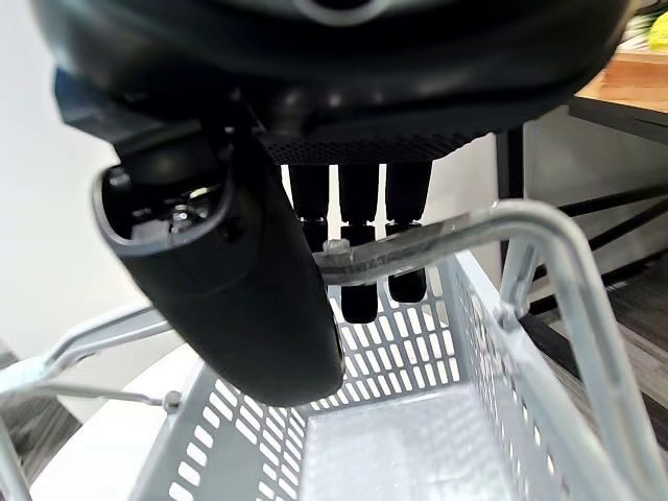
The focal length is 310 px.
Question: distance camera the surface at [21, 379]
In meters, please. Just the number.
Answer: 0.149

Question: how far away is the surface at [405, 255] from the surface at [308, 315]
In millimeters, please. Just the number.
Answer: 33

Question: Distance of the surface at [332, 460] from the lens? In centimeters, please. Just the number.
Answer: 32.1

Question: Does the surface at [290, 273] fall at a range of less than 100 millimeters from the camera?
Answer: Yes.

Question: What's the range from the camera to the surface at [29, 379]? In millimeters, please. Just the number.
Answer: 146

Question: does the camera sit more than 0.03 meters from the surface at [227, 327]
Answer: Yes.

